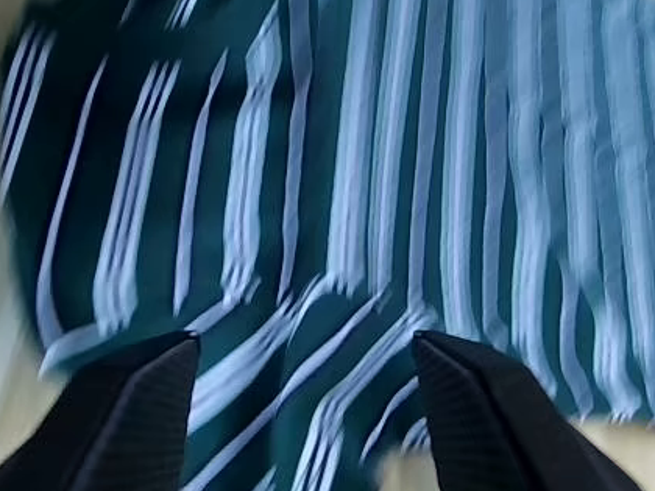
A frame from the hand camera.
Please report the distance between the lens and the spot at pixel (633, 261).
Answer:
Approx. 0.249 m
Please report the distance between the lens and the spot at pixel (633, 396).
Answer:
Approx. 0.214 m
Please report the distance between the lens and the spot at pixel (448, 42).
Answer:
Approx. 0.257 m
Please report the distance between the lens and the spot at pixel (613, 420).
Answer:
Approx. 0.205 m
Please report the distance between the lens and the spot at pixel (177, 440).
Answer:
Approx. 0.083 m
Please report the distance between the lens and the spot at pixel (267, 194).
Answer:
Approx. 0.180 m
